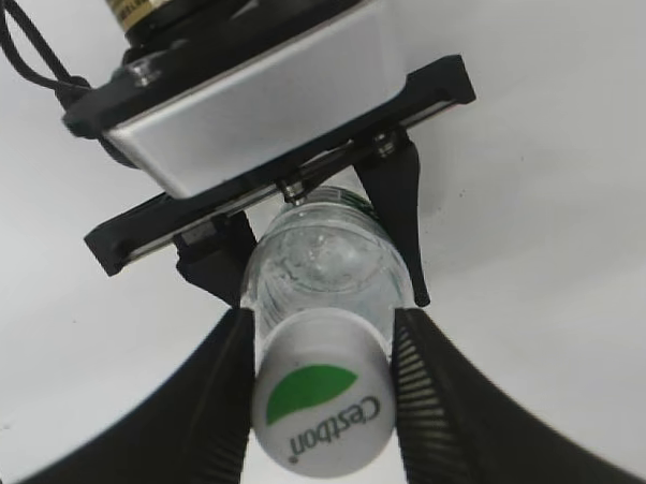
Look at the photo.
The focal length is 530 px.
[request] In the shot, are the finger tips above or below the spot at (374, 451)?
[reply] above
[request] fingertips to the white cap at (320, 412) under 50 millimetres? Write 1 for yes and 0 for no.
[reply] 1
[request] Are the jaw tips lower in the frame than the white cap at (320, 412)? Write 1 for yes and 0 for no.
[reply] 0
